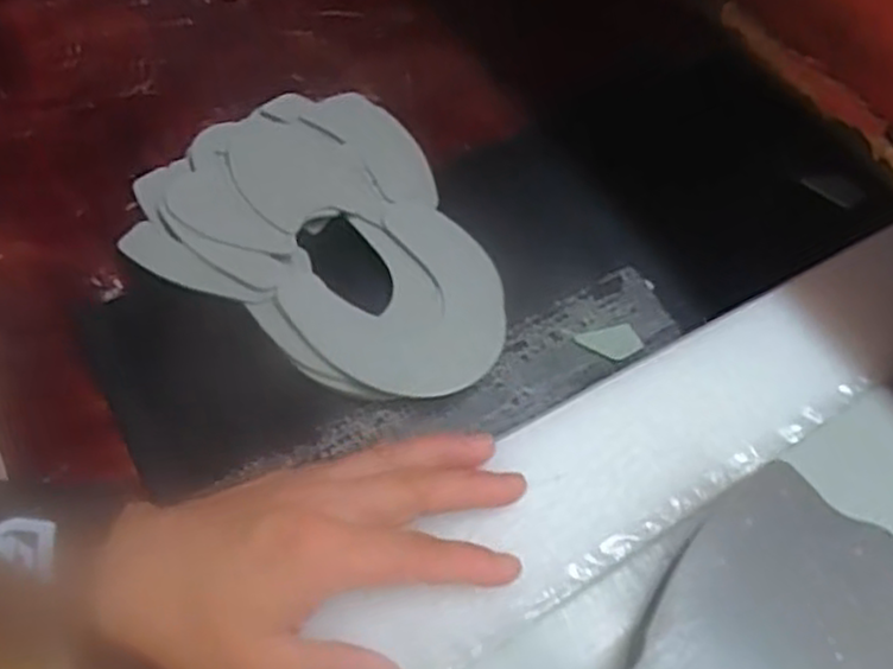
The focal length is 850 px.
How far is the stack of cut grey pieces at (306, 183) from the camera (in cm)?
43.0
